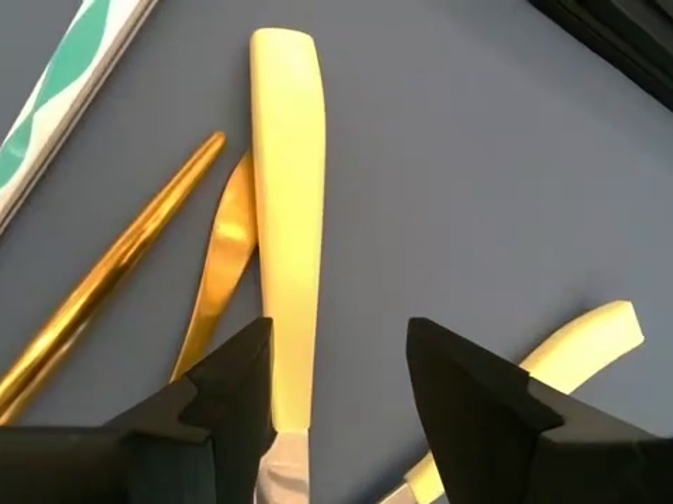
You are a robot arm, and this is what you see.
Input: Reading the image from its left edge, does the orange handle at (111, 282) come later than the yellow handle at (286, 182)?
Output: No
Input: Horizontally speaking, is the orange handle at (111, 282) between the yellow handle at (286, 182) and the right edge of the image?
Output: No
